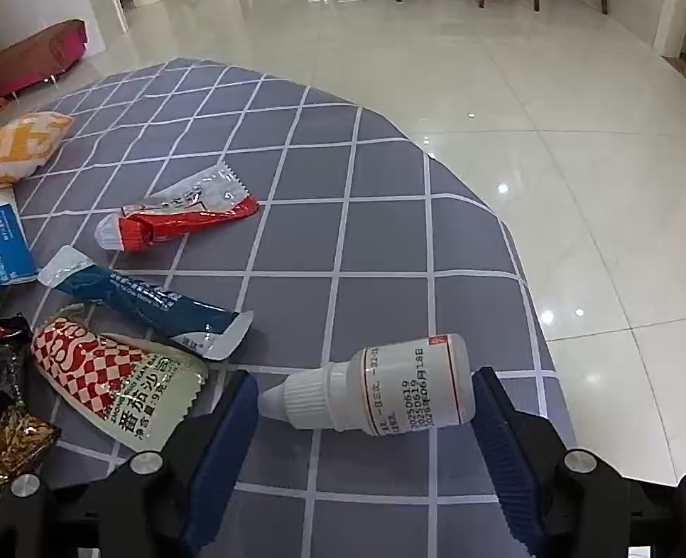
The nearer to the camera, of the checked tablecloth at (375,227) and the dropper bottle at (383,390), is the dropper bottle.
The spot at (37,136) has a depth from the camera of 211 mm.
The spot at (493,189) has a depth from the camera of 1156 mm.
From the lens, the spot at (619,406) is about 741 mm away.
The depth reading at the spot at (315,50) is 1853 mm.
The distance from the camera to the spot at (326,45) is 1887 mm.
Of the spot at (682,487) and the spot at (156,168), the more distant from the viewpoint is the spot at (156,168).
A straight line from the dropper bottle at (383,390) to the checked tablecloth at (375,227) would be 74 mm long.
